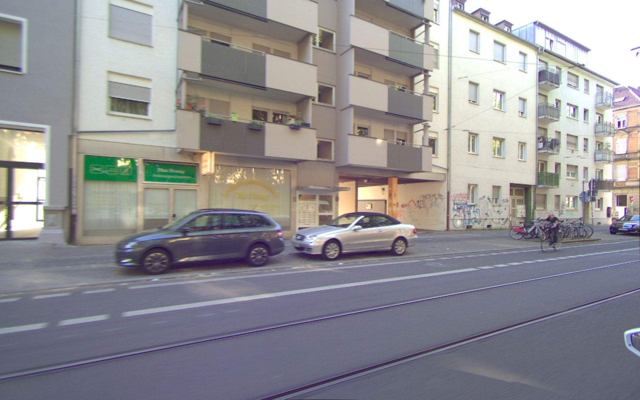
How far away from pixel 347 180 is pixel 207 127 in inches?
484

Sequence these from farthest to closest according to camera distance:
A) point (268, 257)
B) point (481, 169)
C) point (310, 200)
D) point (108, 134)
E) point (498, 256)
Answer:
point (481, 169) → point (310, 200) → point (108, 134) → point (498, 256) → point (268, 257)

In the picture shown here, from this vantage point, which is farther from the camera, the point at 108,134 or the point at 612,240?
the point at 612,240

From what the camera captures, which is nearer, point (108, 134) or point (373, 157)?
point (108, 134)

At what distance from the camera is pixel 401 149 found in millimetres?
17747

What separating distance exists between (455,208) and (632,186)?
130 ft

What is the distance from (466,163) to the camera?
22.6 meters

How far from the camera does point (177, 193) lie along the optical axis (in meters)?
13.4

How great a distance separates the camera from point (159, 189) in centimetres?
1313

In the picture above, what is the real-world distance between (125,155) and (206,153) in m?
2.99

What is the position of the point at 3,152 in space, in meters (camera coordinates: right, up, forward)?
(-14.19, 2.15, 14.58)

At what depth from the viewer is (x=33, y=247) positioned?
33.4 feet

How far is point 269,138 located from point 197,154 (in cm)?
307

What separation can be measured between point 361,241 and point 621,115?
2146 inches

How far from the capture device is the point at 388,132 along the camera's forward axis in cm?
1940

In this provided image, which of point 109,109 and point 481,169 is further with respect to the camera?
point 481,169

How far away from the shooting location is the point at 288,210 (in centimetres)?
1603

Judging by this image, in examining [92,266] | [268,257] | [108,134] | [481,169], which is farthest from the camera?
[481,169]

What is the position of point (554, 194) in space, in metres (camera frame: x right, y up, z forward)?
(20.87, 0.70, 29.48)

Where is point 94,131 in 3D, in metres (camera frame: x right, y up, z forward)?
(-8.26, 2.48, 11.90)

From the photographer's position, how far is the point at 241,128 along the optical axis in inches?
519

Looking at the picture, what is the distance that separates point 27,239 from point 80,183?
2374mm

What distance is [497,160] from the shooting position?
24.4m
